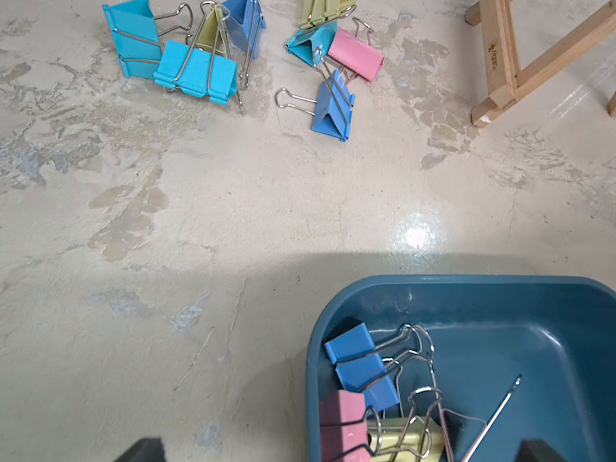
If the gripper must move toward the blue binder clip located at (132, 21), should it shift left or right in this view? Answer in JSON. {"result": "left"}
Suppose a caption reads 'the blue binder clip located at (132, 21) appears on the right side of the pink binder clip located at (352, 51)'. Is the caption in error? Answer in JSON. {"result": "yes"}
